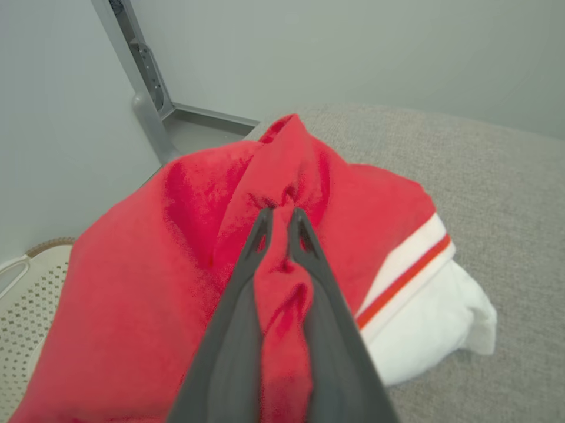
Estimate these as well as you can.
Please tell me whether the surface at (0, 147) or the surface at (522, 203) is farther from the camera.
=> surface at (0, 147)
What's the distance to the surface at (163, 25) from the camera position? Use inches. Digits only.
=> 24.2
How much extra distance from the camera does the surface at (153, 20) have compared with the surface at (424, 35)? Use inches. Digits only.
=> 6.5
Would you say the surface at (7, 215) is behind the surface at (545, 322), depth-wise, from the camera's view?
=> Yes
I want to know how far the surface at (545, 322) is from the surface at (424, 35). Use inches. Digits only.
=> 18.1
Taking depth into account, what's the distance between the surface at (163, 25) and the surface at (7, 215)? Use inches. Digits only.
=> 19.6
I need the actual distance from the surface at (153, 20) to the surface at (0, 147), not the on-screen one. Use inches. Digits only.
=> 17.4
